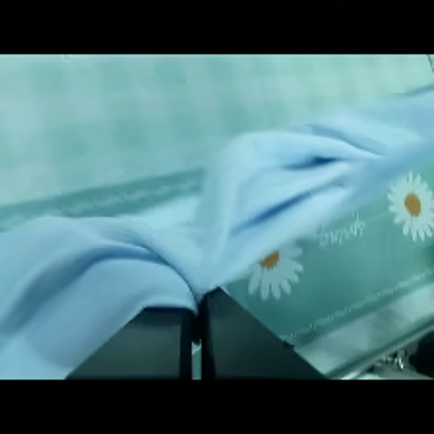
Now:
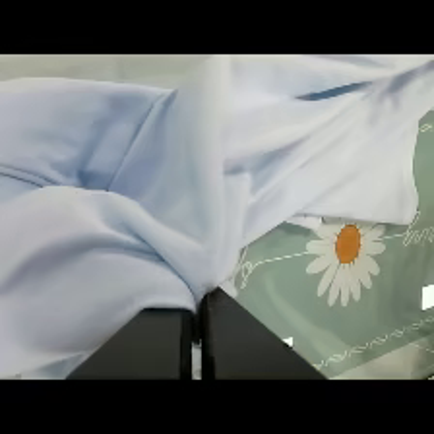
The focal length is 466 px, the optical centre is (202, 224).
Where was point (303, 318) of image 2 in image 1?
hidden
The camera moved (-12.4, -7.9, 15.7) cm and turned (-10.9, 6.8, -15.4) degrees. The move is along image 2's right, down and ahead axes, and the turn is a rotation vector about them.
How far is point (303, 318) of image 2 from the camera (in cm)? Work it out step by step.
In image 1: hidden, so can't triangulate
Depth: about 42.7 cm
